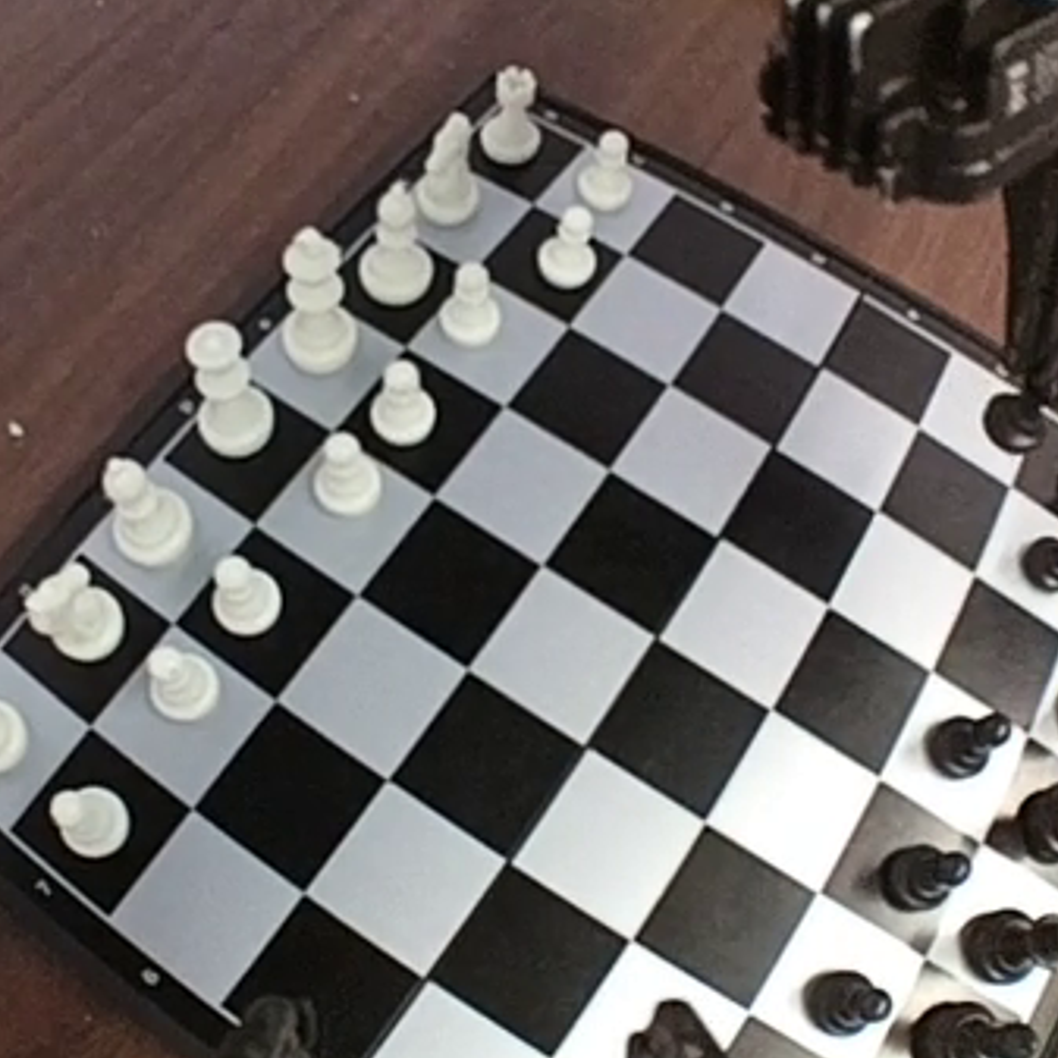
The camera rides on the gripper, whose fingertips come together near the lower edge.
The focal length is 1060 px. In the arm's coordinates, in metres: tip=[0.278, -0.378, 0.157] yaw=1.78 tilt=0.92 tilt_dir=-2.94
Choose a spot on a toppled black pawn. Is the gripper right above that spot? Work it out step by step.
Toppled black pawn: pixel (1009, 943)
Spot straight below the gripper: (461, 1034)
Error right in the picture ≈ 0.124 m
Error up in the picture ≈ 0.012 m
Picture right, in the arm's axes = (cos(yaw), sin(yaw)) = (cos(1.78), sin(1.78)) = (-0.208, 0.978)
Picture up, in the arm's axes = (-sin(yaw), cos(yaw)) = (-0.978, -0.208)
Move = error right * picture right + error up * picture up = 0.124 * (-0.208, 0.978) + 0.012 * (-0.978, -0.208) = (-0.038, 0.119) m
Goal = tip + move = (0.278, -0.378) + (-0.038, 0.119) = (0.240, -0.259) m
Distance to move = sqrt((-0.038)^2 + 0.119^2) = 0.125 m
Lined up (within 0.02 m)? 0.125 >= 0.02, so no
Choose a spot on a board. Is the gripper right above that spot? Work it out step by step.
Board: pixel (563, 761)
Spot straight below the gripper: (461, 1034)
Error right in the picture ≈ 0.023 m
Error up in the picture ≈ 0.062 m
Picture right, in the arm's axes = (cos(yaw), sin(yaw)) = (cos(1.78), sin(1.78)) = (-0.208, 0.978)
Picture up, in the arm's axes = (-sin(yaw), cos(yaw)) = (-0.978, -0.208)
Move = error right * picture right + error up * picture up = 0.023 * (-0.208, 0.978) + 0.062 * (-0.978, -0.208) = (-0.065, 0.010) m
Goal = tip + move = (0.278, -0.378) + (-0.065, 0.010) = (0.213, -0.368) m
Distance to move = sqrt((-0.065)^2 + 0.010^2) = 0.066 m
Lined up (within 0.02 m)? 0.066 >= 0.02, so no
